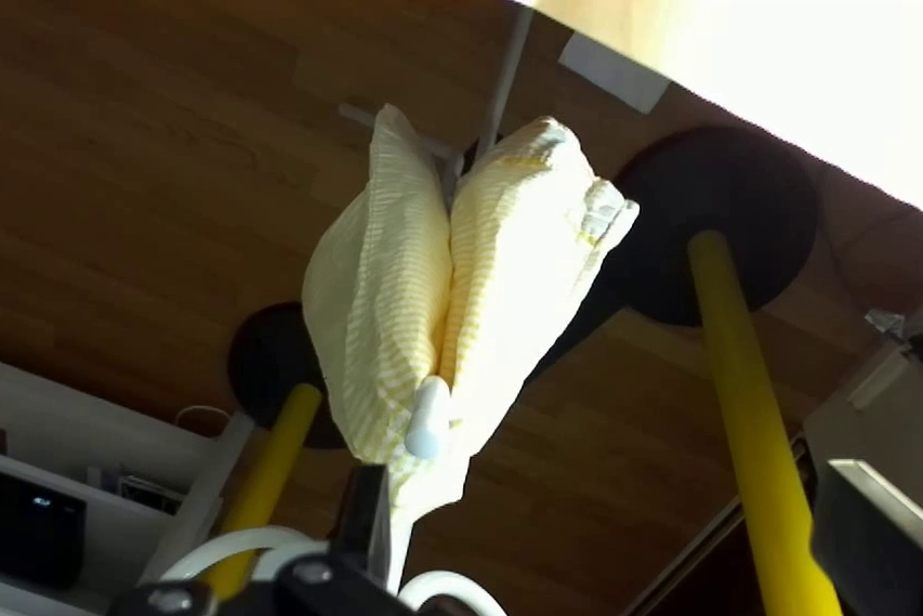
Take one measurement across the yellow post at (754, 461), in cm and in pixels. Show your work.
Real span ≈ 6.2 cm
Opposite edges: (733, 468), (790, 450)
Apparent span = sqrt((790 - 733)^2 + (468 - 450)^2) = 60 px
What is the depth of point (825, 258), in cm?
133.3
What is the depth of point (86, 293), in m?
1.578
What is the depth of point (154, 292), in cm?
155.6
